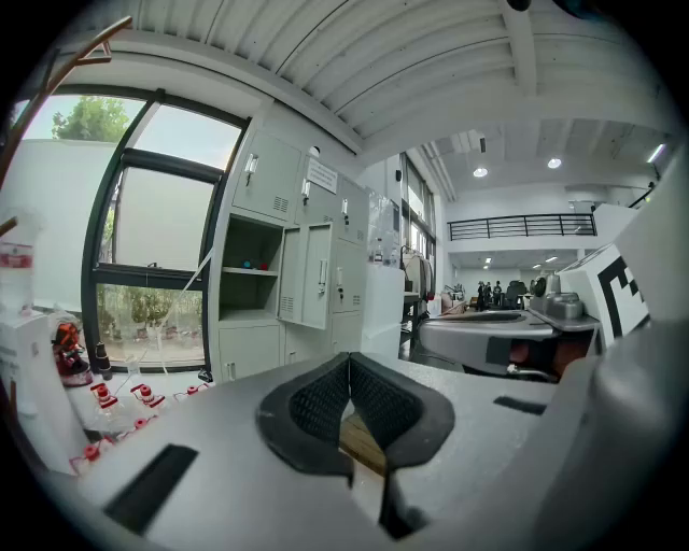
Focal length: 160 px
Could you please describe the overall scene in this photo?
This is a wide fisheye view of a bright indoor space with white walls, a ribbed white ceiling and a bank of pale grey lockers beside a black-framed window. A gripper with dark textured fingers is in the foreground, and clear bottles with red tops stand on the left. In the background there is an upper level with a black railing and some ceiling lights.
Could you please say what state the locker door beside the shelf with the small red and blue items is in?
It is swung open.
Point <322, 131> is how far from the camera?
1.39 metres
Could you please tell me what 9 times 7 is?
63
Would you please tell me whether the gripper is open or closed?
The gripper's fingers meet at the tips, so it looks closed.
